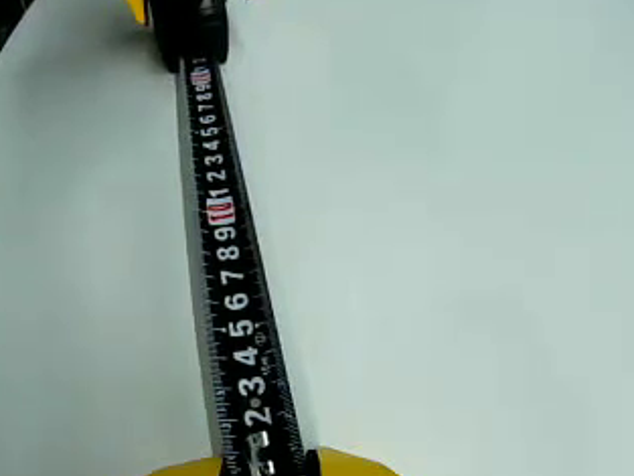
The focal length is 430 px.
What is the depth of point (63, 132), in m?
0.213
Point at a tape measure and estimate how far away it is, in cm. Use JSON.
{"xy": [262, 448], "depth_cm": 11.6}
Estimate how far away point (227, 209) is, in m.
0.171
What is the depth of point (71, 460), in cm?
12.4
